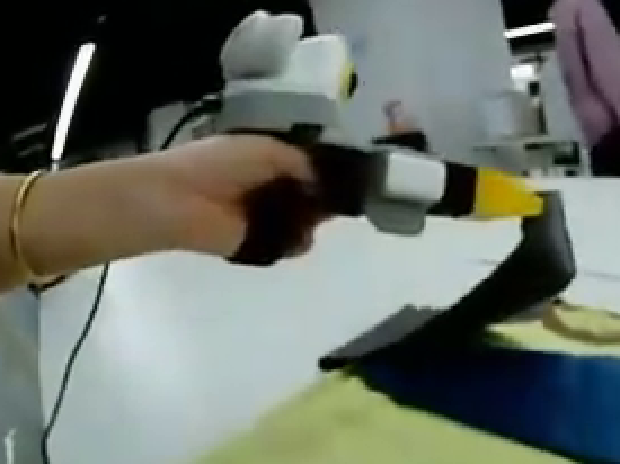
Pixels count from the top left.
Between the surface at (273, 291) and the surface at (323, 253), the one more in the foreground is the surface at (273, 291).
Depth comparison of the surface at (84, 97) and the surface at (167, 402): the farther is the surface at (84, 97).
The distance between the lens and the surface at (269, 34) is 0.238m.
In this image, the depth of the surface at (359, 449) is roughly 0.288m.
